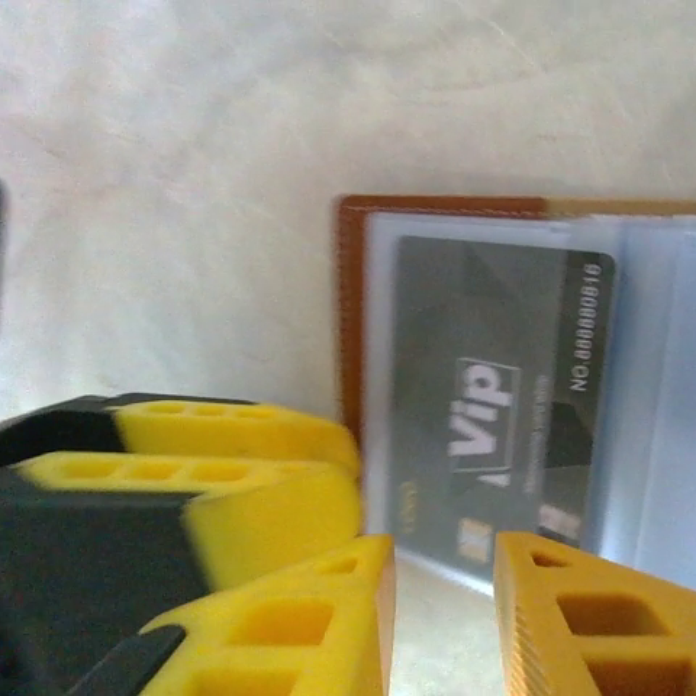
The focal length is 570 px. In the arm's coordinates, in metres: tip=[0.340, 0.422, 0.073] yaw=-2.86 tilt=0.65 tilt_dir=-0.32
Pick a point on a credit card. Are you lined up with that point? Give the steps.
Credit card: pixel (485, 392)
Spot straight below the gripper: (550, 480)
Offset right in the image: about -0.016 m
Offset up in the image: about 0.019 m
Image right, in the arm's axes = (cos(yaw), sin(yaw)) = (cos(-2.86), sin(-2.86)) = (-0.961, -0.278)
Image up, in the arm's axes = (-sin(yaw), cos(yaw)) = (0.278, -0.961)
Move = offset right * image right + offset up * image up = -0.016 * (-0.961, -0.278) + 0.019 * (0.278, -0.961) = (0.021, -0.014) m
Target = tip + move = (0.340, 0.422) + (0.021, -0.014) = (0.361, 0.408) m
Distance to move = sqrt(0.021^2 + (-0.014)^2) = 0.025 m
Lined up (within 0.02 m)? 0.025 >= 0.02, so no
